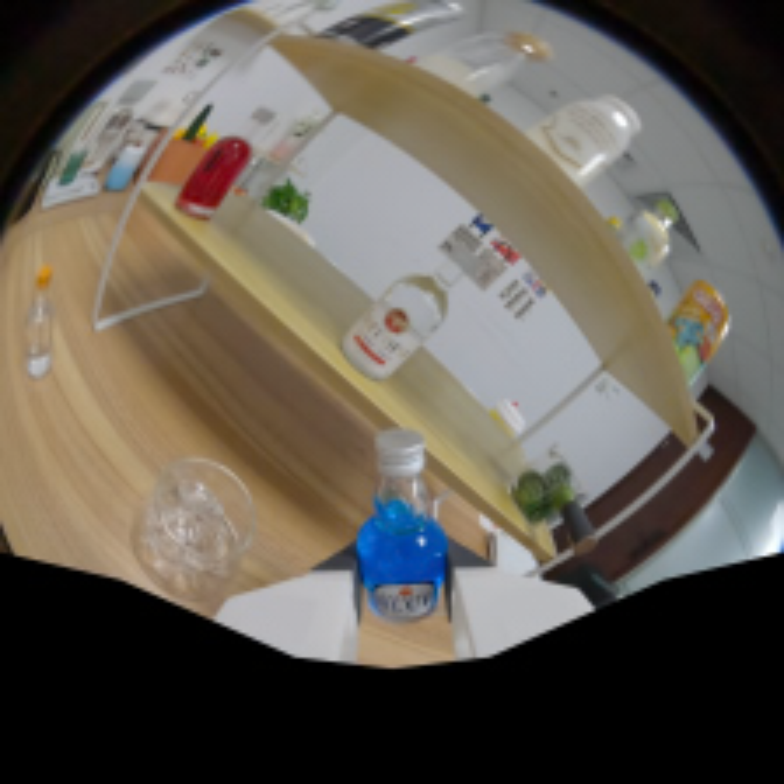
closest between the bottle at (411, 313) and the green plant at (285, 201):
bottle
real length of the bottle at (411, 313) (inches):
3.3
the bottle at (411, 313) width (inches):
1.4
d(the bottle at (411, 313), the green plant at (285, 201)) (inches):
52.3
